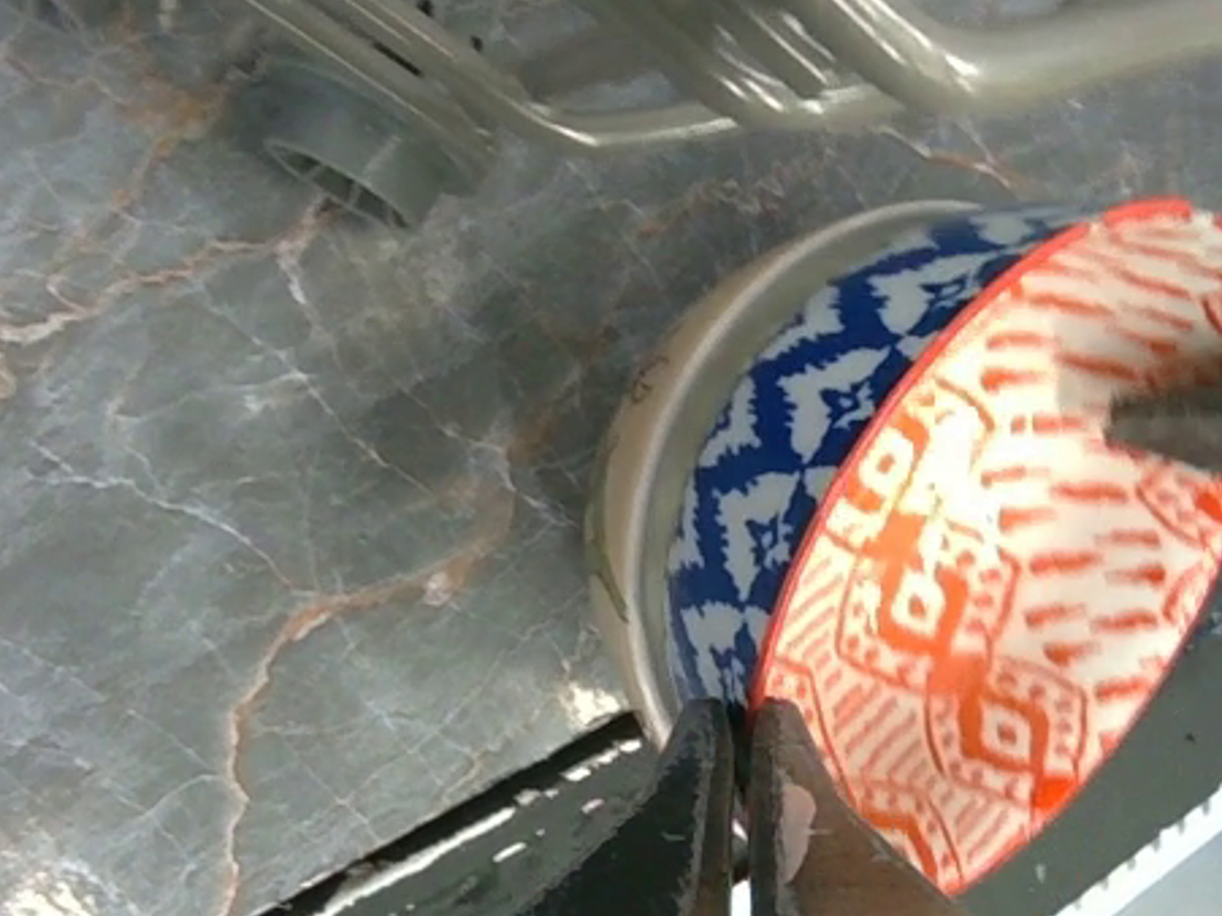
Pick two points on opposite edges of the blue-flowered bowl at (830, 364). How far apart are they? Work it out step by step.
True size ≈ 7.3 cm
Opposite edges: (670, 644), (969, 214)
Size in pixels = √((969 − 670)² + (644 − 214)²) = 524 px
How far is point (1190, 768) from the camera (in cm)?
34.5
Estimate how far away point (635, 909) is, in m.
0.08
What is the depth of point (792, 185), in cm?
24.7
